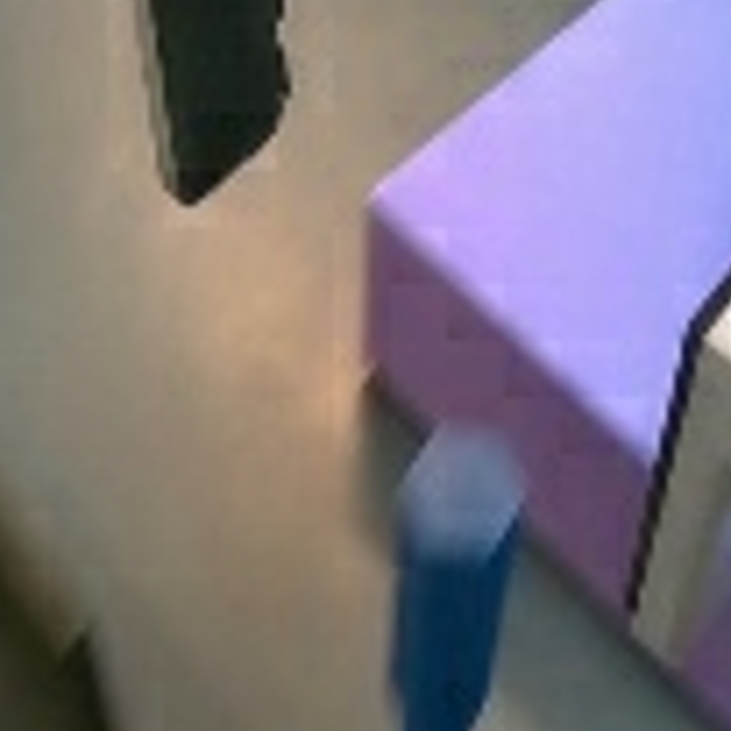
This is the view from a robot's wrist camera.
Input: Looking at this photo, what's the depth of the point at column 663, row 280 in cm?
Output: 30.1
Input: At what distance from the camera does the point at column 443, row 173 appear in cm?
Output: 32.0
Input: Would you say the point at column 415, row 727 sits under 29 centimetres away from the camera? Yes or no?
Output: Yes
